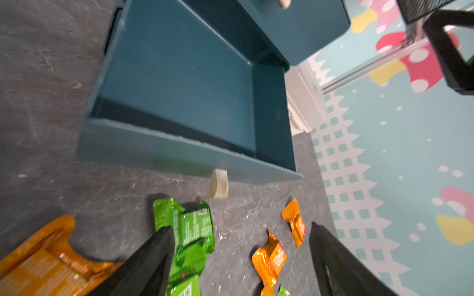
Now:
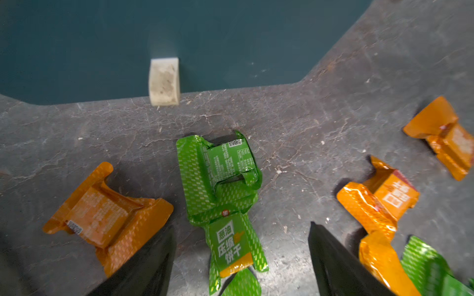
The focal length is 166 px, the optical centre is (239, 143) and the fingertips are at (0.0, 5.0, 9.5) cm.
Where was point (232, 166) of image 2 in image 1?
[197, 232]
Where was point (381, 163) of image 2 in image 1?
[273, 235]
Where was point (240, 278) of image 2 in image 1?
out of view
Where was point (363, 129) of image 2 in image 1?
[265, 210]
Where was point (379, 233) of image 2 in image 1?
[268, 285]
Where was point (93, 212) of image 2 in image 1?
[37, 286]
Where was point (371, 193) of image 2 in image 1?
[268, 256]
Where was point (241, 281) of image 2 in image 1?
out of view
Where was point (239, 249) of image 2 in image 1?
out of view
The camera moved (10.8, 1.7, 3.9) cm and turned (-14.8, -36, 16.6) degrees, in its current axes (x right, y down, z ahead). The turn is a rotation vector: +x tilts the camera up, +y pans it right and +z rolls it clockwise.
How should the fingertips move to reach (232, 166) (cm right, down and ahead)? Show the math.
In image 1: (197, 232)
Lens distortion: small
Corrected for the turn = (197, 232) rotated by (14.8, 36, -16.6) degrees = (325, 179)
Parallax in x = 325 − 232 = 93 px
Pixels from centre = 325 − 239 = 86 px
Depth = (focal length × move right − pixels from centre × move ahead) ÷ parallax = (166 × 10.8 − 86 × 3.9) ÷ 93 = (1792.8 − 335.4) ÷ 93 = 1457.4 ÷ 93 = 15.7 cm
Right of the camera ≈ -0.6 cm
Down from the camera ≈ 2.0 cm
Offset = (right, down, depth) − fingertips = (-0.6, 2.0, 15.7) − (0.0, 5.0, 9.5) = (-0.6, -3.0, 6.2) cm
If I closed now, would that point be between the fingertips? no
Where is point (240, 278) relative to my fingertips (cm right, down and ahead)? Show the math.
In image 1: out of view, so can't triangulate
Depth ≈ 14.9 cm
Right of the camera ≈ 0.1 cm
Down from the camera ≈ 11.4 cm
Offset = (right, down, depth) − fingertips = (0.1, 11.4, 14.9) − (0.0, 5.0, 9.5) = (0.1, 6.4, 5.4) cm
If I closed now, would that point be between the fingertips? no
